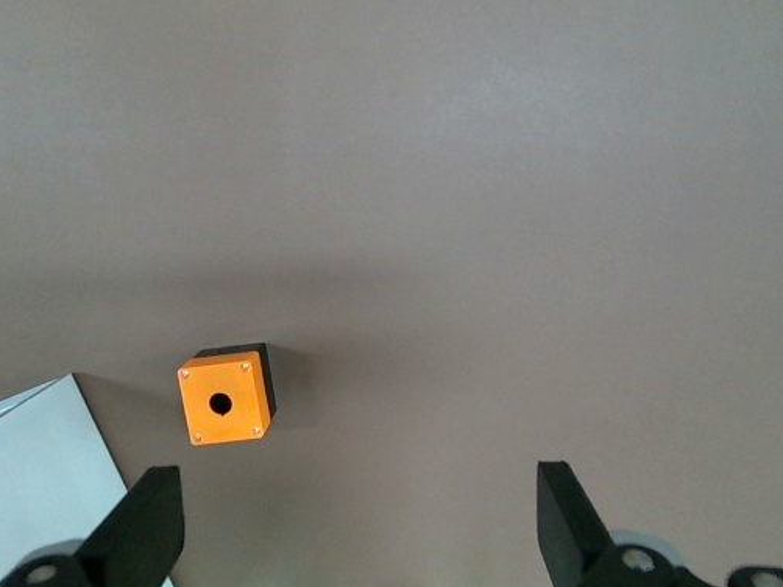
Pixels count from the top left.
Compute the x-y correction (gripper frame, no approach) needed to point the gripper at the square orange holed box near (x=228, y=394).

Left 14.8 centimetres, then down 12.1 centimetres

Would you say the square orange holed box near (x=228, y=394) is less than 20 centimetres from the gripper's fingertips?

Nope

